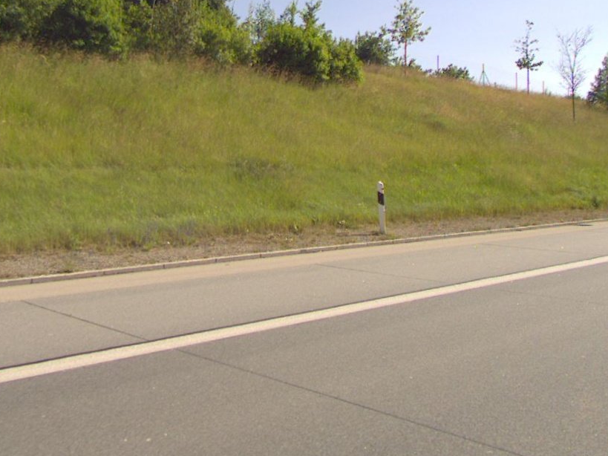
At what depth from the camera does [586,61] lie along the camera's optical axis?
44.1 metres

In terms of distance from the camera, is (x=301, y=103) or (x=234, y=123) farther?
(x=301, y=103)

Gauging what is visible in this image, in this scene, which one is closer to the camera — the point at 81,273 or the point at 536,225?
the point at 81,273

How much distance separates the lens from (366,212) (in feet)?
58.0

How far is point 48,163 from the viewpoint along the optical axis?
13.9 meters

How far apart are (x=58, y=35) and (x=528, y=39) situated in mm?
39478

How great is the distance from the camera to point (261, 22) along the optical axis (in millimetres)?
30012

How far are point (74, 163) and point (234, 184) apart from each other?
376 cm

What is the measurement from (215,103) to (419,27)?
2421 centimetres

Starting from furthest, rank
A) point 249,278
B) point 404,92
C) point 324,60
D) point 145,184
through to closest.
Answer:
point 404,92 > point 324,60 > point 145,184 > point 249,278

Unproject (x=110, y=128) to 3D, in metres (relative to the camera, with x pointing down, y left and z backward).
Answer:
(-2.17, 4.46, -16.41)

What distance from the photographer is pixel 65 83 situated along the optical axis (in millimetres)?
17684

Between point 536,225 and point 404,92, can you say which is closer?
point 536,225

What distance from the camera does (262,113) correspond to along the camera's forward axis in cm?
2134

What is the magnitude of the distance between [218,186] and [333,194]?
3.27 m

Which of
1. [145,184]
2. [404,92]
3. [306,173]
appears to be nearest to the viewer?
[145,184]

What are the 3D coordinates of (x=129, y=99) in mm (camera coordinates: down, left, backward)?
(-3207, 4516, -18542)

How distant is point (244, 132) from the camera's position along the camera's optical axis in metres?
19.6

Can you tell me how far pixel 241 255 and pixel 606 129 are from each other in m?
34.5

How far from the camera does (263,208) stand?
1541 cm

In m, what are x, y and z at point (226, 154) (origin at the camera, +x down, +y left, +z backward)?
(-1.74, 1.92, -17.94)

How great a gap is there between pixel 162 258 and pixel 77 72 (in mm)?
8729

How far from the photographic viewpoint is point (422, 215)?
62.9 ft
